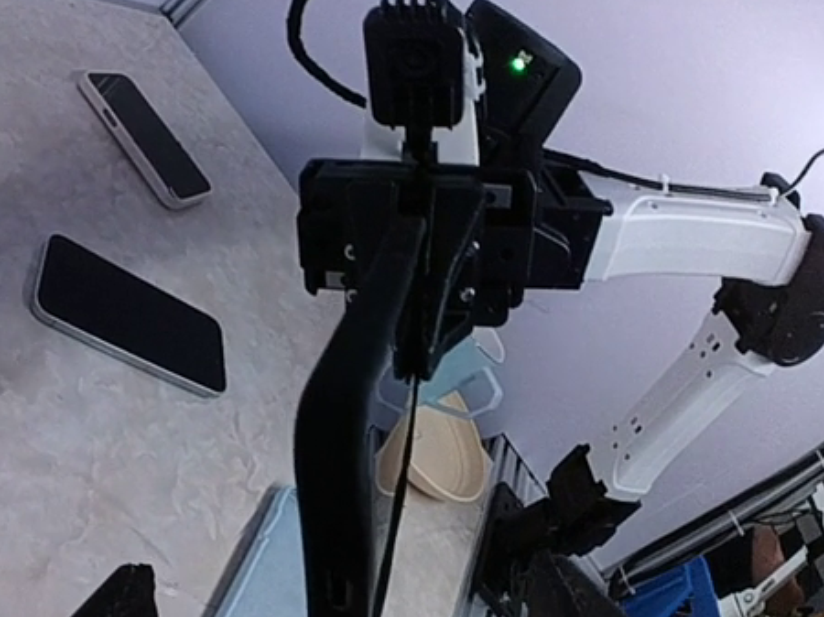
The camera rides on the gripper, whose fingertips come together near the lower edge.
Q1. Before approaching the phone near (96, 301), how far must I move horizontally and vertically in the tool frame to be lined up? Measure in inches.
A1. 5.9 to the left and 3.8 down

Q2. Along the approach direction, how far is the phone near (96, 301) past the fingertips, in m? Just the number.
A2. 0.277

